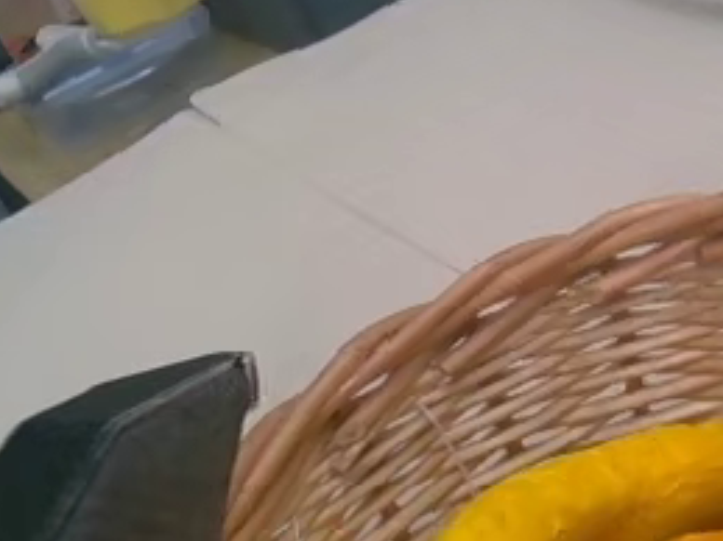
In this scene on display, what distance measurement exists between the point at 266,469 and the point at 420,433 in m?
0.035

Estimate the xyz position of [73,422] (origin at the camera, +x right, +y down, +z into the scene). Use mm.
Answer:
(-20, 11, 82)

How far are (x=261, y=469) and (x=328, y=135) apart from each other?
13.03 inches

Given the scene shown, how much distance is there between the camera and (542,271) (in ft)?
0.729

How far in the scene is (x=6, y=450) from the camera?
80 mm

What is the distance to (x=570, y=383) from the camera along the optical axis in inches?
9.13

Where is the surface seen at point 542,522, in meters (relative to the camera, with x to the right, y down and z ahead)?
(0.032, 0.045, 0.193)

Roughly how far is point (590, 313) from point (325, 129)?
0.306 m

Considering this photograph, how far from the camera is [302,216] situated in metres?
0.463

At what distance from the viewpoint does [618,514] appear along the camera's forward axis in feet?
0.663

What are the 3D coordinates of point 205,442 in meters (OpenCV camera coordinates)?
(-0.013, 0.014, 0.096)

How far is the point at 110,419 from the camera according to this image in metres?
0.082

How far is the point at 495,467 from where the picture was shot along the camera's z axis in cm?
22.8

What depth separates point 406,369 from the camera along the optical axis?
0.711ft

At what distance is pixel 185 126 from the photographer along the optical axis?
1.914ft
